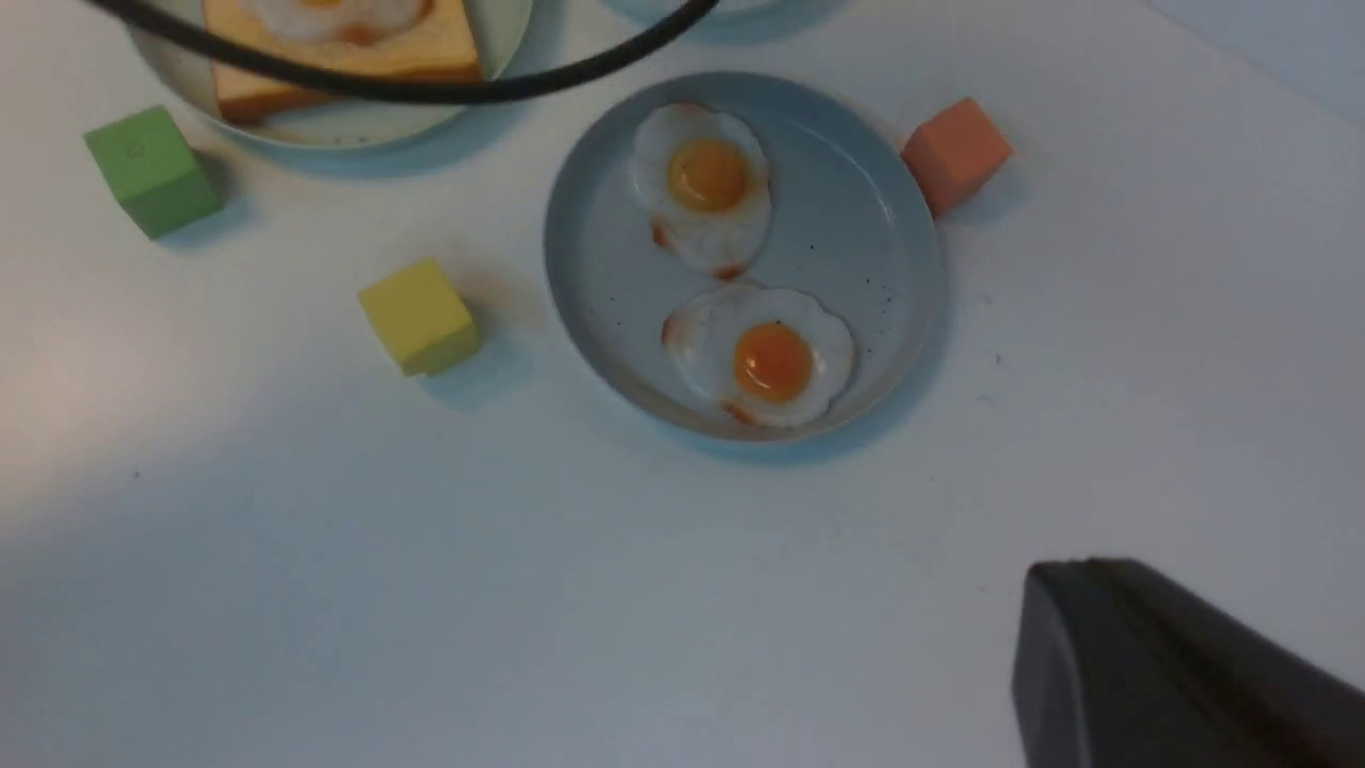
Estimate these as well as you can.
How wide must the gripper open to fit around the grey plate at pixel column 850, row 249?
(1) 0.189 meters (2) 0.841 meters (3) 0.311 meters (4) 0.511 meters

1

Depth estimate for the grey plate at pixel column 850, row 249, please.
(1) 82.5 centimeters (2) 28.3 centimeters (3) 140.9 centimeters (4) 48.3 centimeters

4

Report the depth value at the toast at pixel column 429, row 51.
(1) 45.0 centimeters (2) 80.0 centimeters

1

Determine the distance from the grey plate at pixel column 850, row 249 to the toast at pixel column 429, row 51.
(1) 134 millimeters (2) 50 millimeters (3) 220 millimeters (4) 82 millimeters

3

